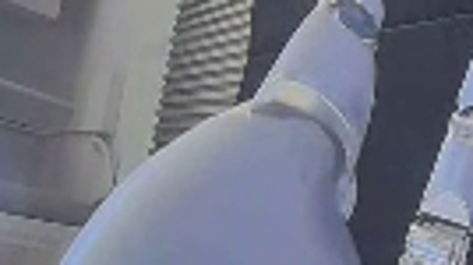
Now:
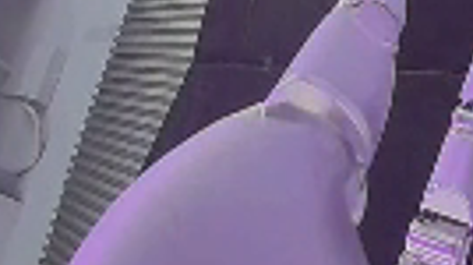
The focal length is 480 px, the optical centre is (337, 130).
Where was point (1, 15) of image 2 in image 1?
[55, 57]
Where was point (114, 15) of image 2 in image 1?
[165, 29]
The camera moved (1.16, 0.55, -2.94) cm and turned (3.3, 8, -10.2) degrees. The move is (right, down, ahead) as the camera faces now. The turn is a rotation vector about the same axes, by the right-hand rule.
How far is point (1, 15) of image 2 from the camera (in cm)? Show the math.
Same point in image 1: (55, 57)
Lens distortion: too large to triangulate
Depth ≈ 170.2 cm
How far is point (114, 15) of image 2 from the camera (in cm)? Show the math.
Same point in image 1: (165, 29)
Lens distortion: too large to triangulate
Depth ≈ 154.0 cm
